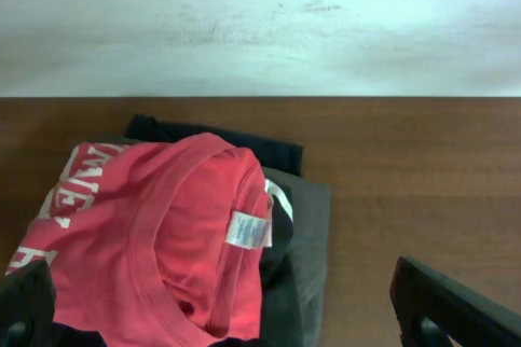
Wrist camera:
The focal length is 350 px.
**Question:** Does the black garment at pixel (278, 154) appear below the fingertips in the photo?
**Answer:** no

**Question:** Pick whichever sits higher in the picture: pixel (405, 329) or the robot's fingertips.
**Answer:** the robot's fingertips

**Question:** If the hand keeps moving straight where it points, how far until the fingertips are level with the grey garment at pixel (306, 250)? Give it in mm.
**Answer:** 214 mm

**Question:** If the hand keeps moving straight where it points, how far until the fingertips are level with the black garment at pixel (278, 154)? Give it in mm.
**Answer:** 340 mm

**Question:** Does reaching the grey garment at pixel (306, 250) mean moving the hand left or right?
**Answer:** right

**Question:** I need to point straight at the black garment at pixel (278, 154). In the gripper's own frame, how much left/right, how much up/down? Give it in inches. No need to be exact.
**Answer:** right: 3 in, down: 5 in

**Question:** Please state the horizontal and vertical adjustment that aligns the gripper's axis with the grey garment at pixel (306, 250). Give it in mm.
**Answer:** right: 85 mm, down: 180 mm

